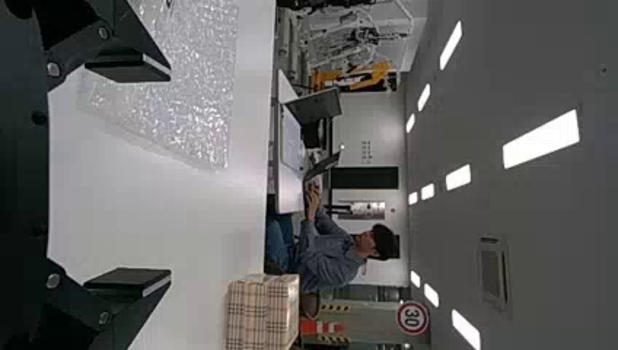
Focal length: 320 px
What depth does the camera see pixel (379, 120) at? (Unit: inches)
Roughly 315.6 inches.

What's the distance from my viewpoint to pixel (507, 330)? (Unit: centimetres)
That's 341.6 centimetres.

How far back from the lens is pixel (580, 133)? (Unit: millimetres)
Roughly 2384 millimetres from the viewpoint.

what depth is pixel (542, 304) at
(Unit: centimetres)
The depth is 279.9 centimetres.

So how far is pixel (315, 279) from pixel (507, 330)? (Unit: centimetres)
282.8 centimetres

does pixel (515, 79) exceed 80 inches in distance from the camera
Yes

